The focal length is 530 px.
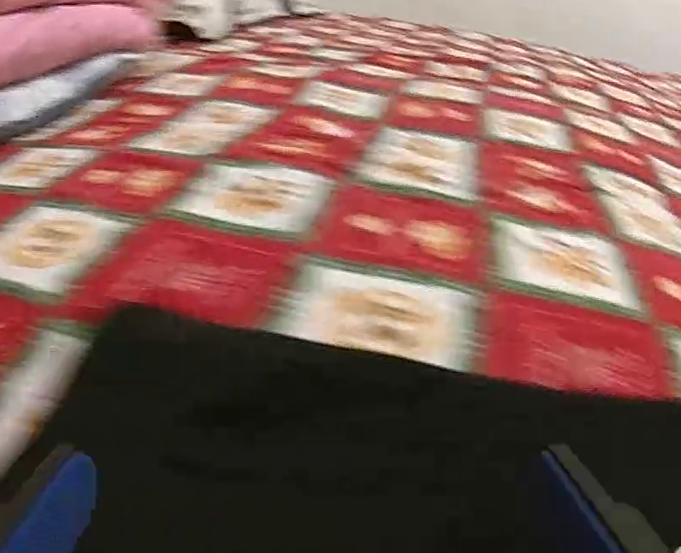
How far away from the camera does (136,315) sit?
0.610 feet

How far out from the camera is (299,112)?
0.489 m

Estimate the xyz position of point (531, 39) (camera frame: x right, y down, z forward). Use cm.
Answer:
(80.3, -98.6, 191.9)

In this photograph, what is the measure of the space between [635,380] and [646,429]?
53 millimetres

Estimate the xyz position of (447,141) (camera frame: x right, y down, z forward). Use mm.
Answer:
(96, -120, 450)

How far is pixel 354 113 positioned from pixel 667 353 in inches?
14.56

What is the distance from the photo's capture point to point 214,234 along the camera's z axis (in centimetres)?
28.5

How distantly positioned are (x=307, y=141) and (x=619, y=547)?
1.277 ft

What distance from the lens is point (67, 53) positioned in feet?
1.558

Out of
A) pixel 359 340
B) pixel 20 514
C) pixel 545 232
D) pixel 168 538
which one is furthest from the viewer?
pixel 545 232

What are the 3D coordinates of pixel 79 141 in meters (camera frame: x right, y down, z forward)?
(-0.228, -0.122, 0.411)

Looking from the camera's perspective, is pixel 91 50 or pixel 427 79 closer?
pixel 91 50

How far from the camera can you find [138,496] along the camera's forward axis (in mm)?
136

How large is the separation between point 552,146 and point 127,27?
1.671ft

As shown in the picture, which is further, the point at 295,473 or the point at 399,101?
the point at 399,101

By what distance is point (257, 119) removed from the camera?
468mm

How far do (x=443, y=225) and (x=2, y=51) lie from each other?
42.6cm

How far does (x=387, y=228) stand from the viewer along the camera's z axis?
306mm

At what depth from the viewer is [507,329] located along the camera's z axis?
0.235 meters

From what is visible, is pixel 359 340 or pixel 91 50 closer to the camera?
pixel 359 340

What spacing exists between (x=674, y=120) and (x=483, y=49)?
1.433ft

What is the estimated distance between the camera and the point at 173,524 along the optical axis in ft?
0.428

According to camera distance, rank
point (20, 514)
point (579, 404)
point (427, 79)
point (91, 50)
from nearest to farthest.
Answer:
1. point (20, 514)
2. point (579, 404)
3. point (91, 50)
4. point (427, 79)
